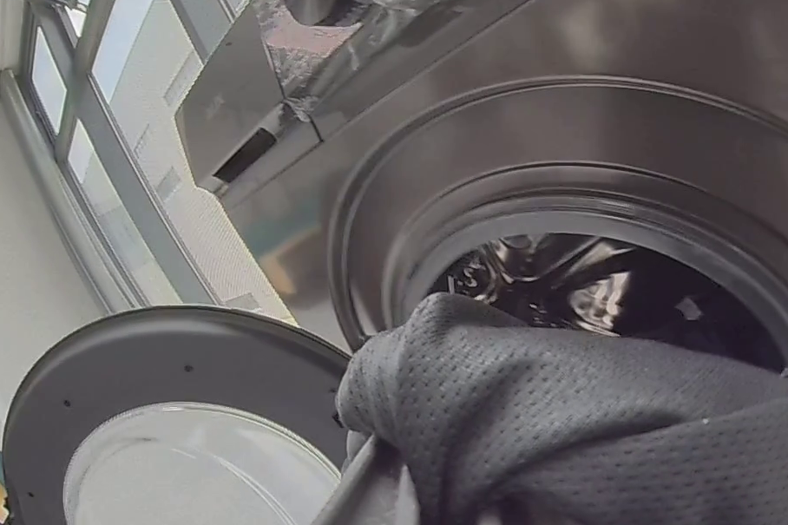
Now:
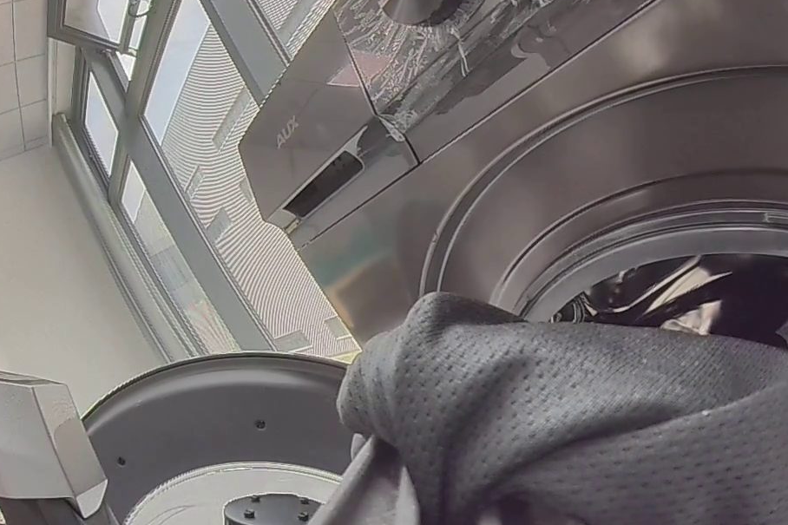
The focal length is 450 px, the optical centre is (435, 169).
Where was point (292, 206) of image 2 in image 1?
[220, 173]
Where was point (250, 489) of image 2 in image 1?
[181, 429]
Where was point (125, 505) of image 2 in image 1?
[68, 448]
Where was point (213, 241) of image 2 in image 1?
[160, 201]
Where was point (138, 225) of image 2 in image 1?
[85, 184]
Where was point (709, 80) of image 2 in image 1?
[552, 86]
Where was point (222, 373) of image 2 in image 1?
[153, 323]
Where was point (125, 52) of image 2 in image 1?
[75, 7]
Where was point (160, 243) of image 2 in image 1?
[108, 202]
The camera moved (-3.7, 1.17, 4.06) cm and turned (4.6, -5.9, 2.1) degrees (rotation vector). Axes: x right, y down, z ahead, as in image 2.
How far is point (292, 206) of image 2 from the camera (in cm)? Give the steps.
Match in image 1: (220, 173)
Lens distortion: too large to triangulate
Depth by eye ≈ 37.4 cm
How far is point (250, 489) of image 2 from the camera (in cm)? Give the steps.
Match in image 1: (181, 429)
Lens distortion: too large to triangulate
Depth by eye ≈ 28.5 cm
